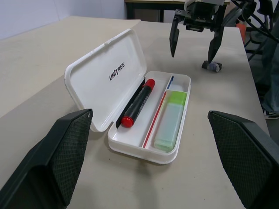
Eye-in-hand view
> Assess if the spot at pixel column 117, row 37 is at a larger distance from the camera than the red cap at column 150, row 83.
No.
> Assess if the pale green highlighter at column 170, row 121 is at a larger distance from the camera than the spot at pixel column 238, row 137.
Yes.
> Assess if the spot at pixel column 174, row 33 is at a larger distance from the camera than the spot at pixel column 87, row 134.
Yes.
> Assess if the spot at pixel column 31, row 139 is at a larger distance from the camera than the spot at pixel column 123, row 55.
No.
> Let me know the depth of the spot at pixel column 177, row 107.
~9.7in.
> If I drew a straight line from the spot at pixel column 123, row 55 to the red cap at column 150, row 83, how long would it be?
~2.6in.
